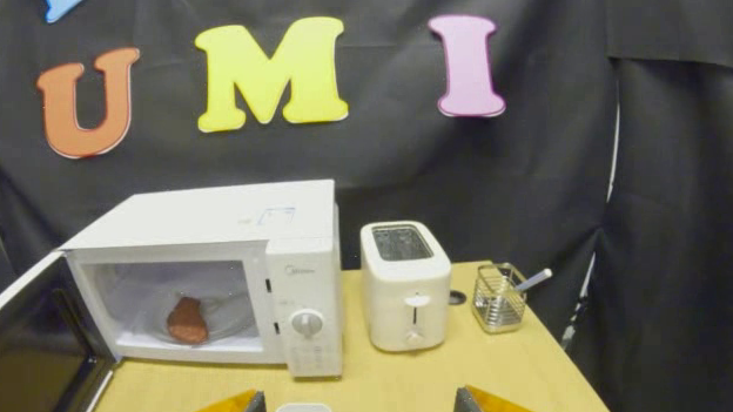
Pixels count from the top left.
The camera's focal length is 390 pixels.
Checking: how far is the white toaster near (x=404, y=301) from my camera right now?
52.2 centimeters
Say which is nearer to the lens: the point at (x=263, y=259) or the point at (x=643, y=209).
the point at (x=263, y=259)
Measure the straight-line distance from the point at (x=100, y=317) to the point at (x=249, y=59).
70.3 centimeters
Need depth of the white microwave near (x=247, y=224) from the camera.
47.3 centimeters
